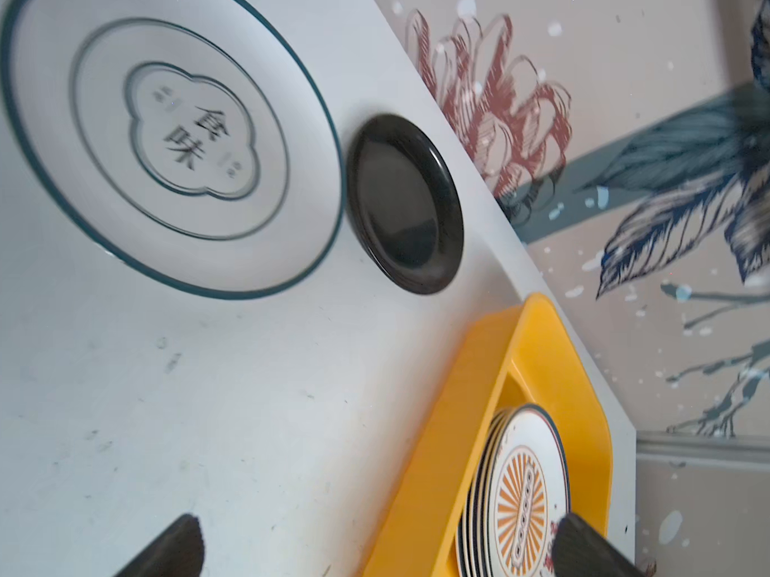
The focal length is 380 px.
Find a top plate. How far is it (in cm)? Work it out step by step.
Pixel: (171, 120)
Opposite edges: (20, 144), (338, 144)
Apparent span = 338 - 20 = 318 px
True span ~ 18.5 cm
Distance from the camera = focal length * true span / apparent span = 380 * 18.5 / 318 = 22.1 cm
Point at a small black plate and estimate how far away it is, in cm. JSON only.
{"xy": [405, 212], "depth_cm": 34.2}
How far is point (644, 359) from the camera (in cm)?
64.5
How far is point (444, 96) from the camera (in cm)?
42.4
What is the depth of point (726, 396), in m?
0.638
